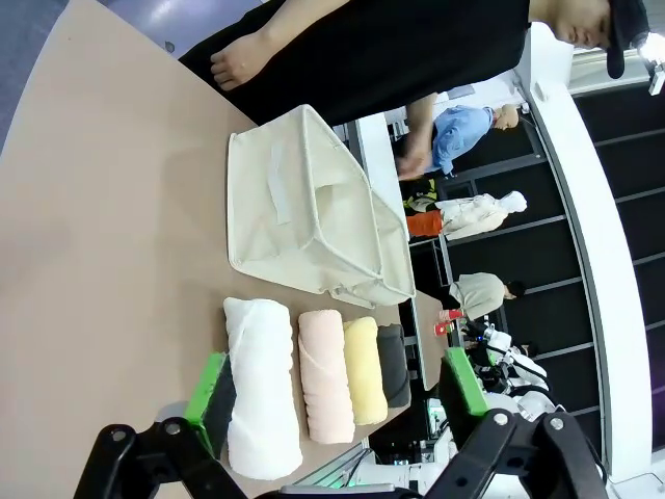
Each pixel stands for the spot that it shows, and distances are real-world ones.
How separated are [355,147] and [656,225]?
3808 millimetres

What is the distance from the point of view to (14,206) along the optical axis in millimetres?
224

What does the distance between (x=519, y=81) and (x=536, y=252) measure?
6.518 feet

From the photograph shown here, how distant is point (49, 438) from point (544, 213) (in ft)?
14.46

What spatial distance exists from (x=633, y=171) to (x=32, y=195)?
15.728ft

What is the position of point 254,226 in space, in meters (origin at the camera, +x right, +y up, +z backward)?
(-0.102, 0.039, -0.494)

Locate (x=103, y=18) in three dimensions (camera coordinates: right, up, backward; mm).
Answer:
(-272, 285, -327)

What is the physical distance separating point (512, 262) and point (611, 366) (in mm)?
1589

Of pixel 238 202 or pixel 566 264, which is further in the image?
pixel 566 264

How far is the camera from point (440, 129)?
235.4 cm

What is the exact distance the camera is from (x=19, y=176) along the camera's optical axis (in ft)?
0.76

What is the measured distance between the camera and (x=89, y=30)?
30.8 centimetres

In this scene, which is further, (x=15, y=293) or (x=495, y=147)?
(x=495, y=147)

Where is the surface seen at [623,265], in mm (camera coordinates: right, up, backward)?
(3051, -103, -3071)

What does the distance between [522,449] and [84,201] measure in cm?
36.6

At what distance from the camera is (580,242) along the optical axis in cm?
338.9

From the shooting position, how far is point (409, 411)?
1893 mm

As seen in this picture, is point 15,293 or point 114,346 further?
point 114,346

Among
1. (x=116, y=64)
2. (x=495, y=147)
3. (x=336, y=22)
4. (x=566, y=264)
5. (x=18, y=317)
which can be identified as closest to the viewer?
(x=18, y=317)

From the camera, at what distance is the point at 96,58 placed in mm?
318

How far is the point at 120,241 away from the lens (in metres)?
0.33

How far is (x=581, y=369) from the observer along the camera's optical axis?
3197 millimetres

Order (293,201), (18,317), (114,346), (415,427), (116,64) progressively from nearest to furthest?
1. (18,317)
2. (114,346)
3. (116,64)
4. (293,201)
5. (415,427)
